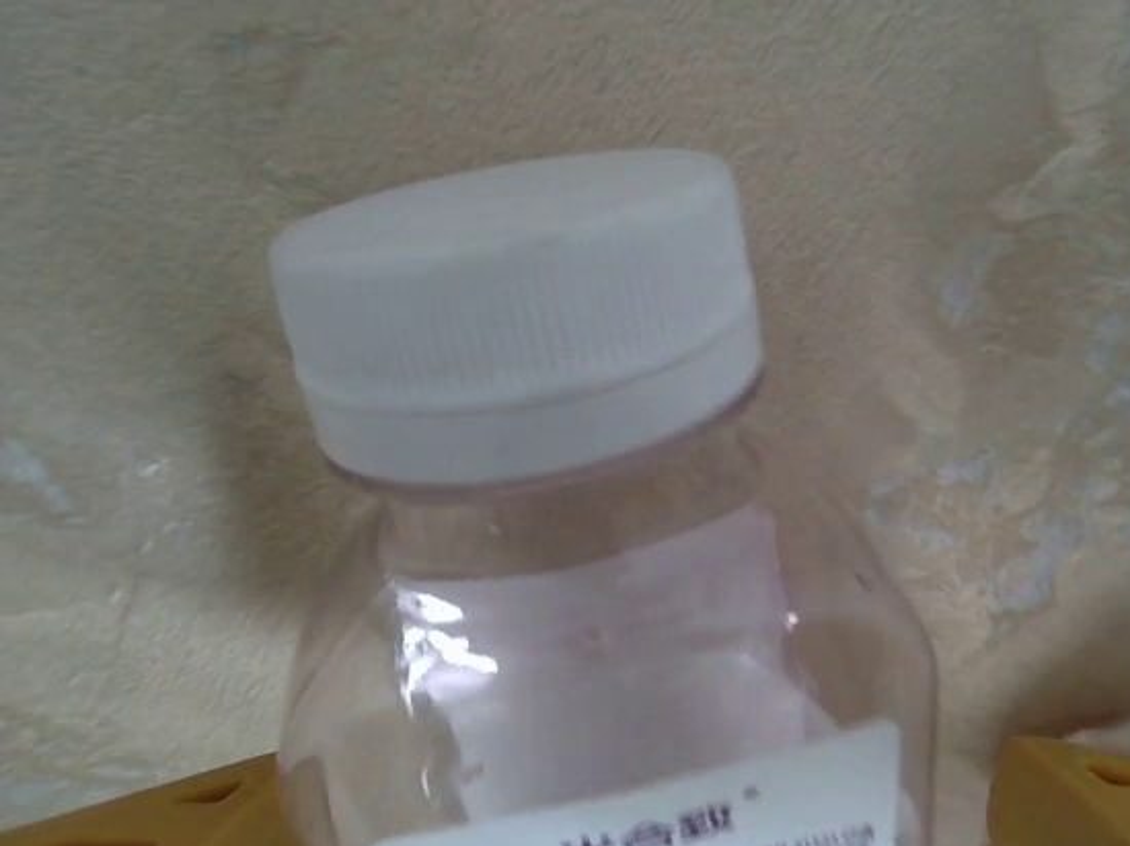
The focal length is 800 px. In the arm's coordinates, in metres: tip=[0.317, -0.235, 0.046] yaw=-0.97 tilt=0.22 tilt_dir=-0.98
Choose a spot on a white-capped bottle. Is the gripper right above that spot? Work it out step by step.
White-capped bottle: at (609, 734)
Going straight down, the gripper lands at: (656, 779)
Gap right in the image ≈ -0.008 m
Gap up in the image ≈ 0.019 m
Image right, in the arm's axes = (cos(yaw), sin(yaw)) = (cos(-0.97), sin(-0.97)) = (0.565, -0.825)
Image up, in the arm's axes = (-sin(yaw), cos(yaw)) = (0.825, 0.565)
Move = gap right · image right + gap up · image up = -0.008 · (0.565, -0.825) + 0.019 · (0.825, 0.565) = (0.011, 0.017) m
Target = tip + move = (0.317, -0.235) + (0.011, 0.017) = (0.328, -0.218) m
Length of the move = √(0.011² + 0.017²) = 0.02025 m
Lined up (within 0.02 m)? 0.02025 ≥ 0.02, so no
